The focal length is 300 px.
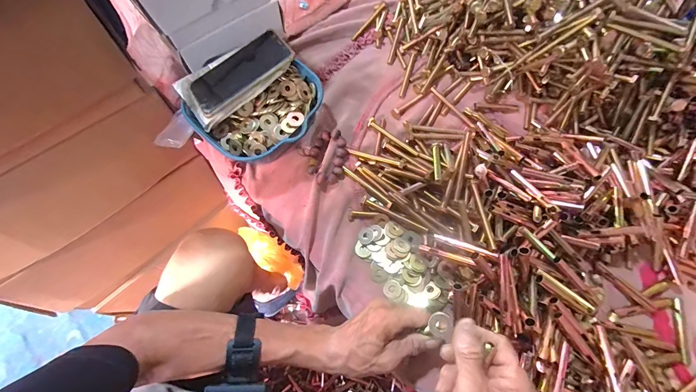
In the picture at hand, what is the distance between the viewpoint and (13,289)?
489 millimetres

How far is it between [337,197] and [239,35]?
0.991 ft

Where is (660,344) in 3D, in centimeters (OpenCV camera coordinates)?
(41.1, 19.5, 39.8)

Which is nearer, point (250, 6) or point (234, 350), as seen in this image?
point (234, 350)

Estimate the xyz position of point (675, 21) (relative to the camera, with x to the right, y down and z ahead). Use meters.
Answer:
(0.473, -0.252, 0.437)

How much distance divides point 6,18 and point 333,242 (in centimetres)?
40.4

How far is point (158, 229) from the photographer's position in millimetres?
641

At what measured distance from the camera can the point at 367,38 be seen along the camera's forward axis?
1.939 ft

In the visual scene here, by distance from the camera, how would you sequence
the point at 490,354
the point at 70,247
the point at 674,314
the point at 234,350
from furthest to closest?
the point at 70,247 > the point at 674,314 > the point at 234,350 > the point at 490,354

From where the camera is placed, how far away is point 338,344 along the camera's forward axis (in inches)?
13.91

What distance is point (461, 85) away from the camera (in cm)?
55.6

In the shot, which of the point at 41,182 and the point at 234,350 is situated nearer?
the point at 234,350

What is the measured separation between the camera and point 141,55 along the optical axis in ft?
1.805

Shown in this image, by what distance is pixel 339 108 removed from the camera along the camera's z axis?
51.6 cm

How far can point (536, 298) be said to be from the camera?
1.244ft

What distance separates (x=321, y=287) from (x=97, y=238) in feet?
1.365

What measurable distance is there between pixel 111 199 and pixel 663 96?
34.55 inches

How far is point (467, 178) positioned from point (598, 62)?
270 mm

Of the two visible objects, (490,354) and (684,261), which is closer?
(490,354)

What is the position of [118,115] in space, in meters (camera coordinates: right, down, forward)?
(-0.333, -0.117, 0.438)

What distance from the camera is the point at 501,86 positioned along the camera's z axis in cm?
55.7

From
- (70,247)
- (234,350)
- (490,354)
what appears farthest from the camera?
(70,247)

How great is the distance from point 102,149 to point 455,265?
0.546 meters
